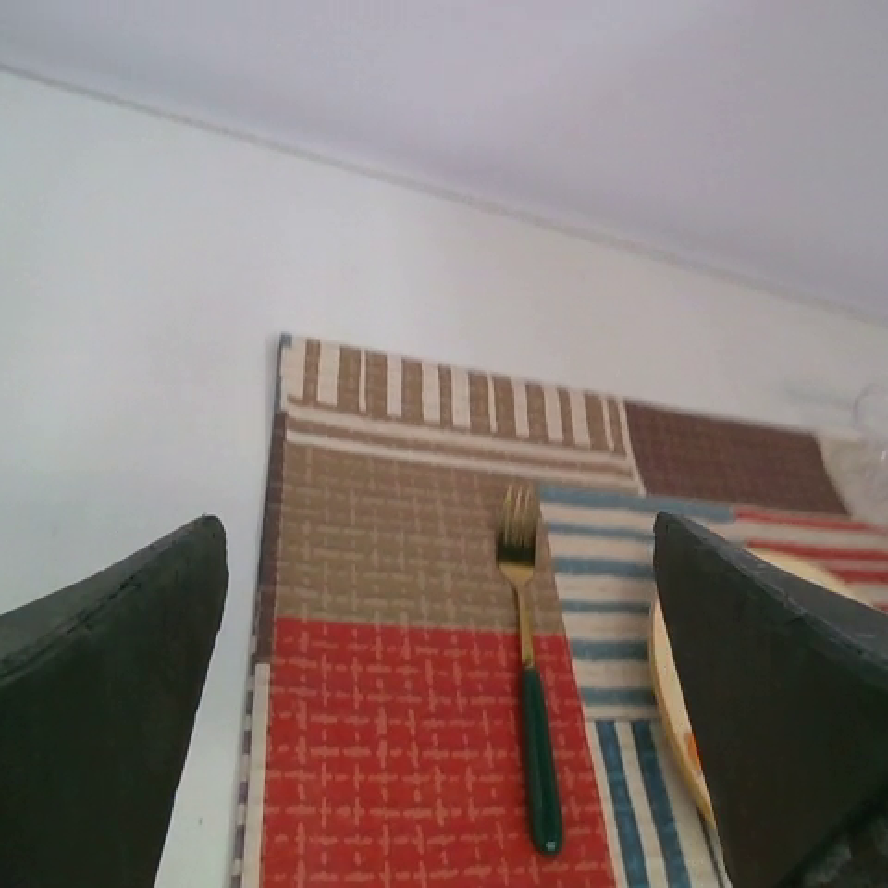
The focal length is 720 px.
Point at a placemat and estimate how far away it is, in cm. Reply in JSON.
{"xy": [380, 739], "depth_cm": 32.1}
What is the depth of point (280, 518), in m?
0.375
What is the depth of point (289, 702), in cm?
31.6
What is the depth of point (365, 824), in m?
0.297
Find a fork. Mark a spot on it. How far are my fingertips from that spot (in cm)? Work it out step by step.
Where the fingertips would meet: pixel (438, 535), depth ≈ 14.9 cm
Fork: pixel (520, 513), depth ≈ 43.1 cm
Forward = object depth − fingertip depth = 43.1 − 14.9 = 28.2 cm
Right of the fingertips ≈ 4.5 cm
Down from the fingertips ≈ 2.2 cm
Straight-line distance = √(forward² + right² + down²) = √(28.2² + 4.5² + 2.2²) = 28.6 cm
